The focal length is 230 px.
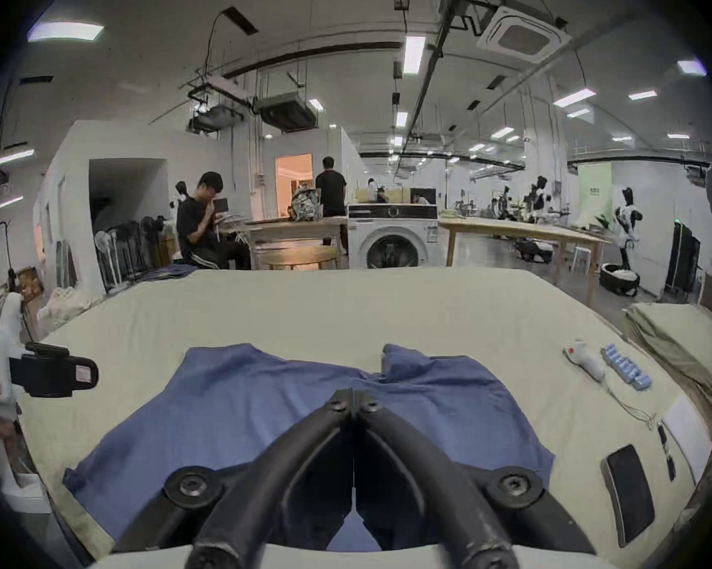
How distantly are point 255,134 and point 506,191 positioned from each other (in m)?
7.182

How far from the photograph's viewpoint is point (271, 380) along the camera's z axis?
37.2 cm

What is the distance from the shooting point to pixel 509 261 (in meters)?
3.696

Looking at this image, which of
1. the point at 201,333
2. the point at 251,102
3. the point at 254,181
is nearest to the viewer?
the point at 201,333

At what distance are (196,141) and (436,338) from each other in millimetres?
6594

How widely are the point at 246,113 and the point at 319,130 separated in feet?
6.952

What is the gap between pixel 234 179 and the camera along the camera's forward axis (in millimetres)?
5382

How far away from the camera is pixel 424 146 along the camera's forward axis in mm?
7303

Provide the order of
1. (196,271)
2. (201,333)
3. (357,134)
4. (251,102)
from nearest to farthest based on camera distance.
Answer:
(201,333)
(196,271)
(251,102)
(357,134)

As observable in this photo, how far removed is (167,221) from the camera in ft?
9.905

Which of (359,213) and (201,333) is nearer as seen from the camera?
(201,333)

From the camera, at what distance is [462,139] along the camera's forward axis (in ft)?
22.697

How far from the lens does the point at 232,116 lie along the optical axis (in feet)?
14.027

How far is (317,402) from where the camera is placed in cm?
32.9

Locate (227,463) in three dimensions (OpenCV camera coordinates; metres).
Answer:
(-0.169, 0.235, 0.214)

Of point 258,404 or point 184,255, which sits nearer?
point 258,404

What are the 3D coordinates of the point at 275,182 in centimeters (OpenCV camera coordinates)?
(-235.1, -298.0, 611.5)

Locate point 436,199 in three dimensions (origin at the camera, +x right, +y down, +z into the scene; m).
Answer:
(2.715, -2.871, 7.261)

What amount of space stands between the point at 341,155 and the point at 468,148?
4.898m

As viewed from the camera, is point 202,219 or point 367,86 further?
point 367,86

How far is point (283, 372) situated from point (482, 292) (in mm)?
660

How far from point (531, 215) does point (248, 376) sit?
4.798 meters

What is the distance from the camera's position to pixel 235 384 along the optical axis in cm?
35.8
